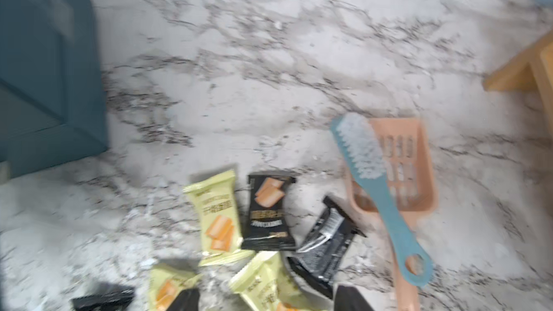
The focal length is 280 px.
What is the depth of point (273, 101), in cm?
33.3
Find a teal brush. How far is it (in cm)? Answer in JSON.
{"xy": [353, 131], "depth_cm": 28.1}
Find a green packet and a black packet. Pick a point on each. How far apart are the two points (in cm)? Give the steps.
Green packet: at (264, 285), depth ~ 25.8 cm
Black packet: at (314, 263), depth ~ 26.3 cm
Difference in the image plane ~ 5.0 cm
Depth difference = 26.3 - 25.8 = 0.5 cm
Straight-line distance = sqrt(difference in the image plane**2 + depth difference**2) = sqrt(5.0**2 + 0.5**2) = 5.0 cm
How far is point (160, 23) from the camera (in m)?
0.37
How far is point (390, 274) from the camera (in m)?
0.28
